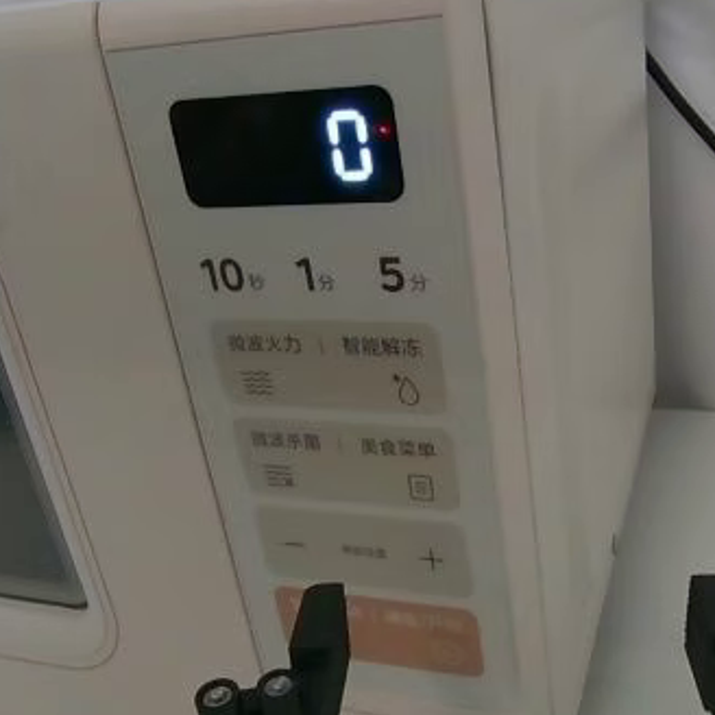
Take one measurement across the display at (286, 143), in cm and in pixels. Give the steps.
Real size: about 2.4 cm
Opposite edges: (282, 91), (291, 206)
Size in the image = sqrt((291 - 282)^2 + (206 - 91)^2) = 115 px
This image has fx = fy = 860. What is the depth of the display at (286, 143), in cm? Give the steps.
Distance = focal length * real size / size in the image = 860 * 2.4 / 115 = 17.9 cm
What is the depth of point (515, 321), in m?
0.196
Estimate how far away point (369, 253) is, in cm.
18.6
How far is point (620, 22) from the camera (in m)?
0.360
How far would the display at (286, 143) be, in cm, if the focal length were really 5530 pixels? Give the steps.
Distance = focal length * real size / size in the image = 5530 * 2.4 / 115 = 115.4 cm
